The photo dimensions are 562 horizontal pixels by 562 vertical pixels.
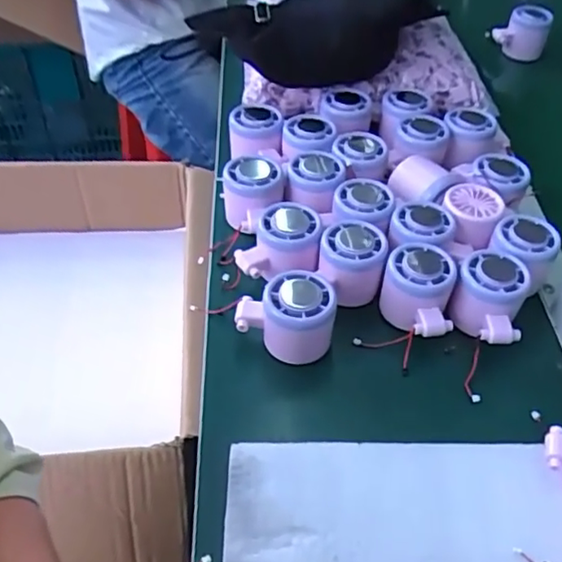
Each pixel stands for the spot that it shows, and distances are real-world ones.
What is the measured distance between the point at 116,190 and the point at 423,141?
434 millimetres

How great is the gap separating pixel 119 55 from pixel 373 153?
787 mm

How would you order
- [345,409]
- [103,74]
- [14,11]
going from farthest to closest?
[14,11] → [103,74] → [345,409]

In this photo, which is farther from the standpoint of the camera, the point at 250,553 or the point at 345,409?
the point at 345,409

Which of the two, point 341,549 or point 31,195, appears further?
point 31,195

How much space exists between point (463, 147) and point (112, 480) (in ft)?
1.540

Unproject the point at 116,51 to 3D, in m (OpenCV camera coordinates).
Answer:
(-0.317, -0.441, 1.197)

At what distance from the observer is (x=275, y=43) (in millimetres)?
760

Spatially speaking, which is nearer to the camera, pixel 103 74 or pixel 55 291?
pixel 55 291

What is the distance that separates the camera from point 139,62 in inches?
46.55

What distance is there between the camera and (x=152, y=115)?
123.3cm

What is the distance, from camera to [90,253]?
0.826 meters

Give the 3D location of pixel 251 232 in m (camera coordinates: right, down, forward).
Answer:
(-0.027, -0.044, 0.549)

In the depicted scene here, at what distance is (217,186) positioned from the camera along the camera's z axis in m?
0.642

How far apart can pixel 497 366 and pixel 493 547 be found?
0.151m

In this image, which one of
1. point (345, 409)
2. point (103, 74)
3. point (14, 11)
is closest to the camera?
point (345, 409)

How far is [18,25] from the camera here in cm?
149.2

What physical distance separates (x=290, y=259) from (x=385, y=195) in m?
0.112

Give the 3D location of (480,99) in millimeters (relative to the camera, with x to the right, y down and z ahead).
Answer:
(229, -206, 688)

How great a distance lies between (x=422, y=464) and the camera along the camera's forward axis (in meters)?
0.403

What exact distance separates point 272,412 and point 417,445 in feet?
0.423

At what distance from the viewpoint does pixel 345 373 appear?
485 millimetres

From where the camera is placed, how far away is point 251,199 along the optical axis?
1.813ft
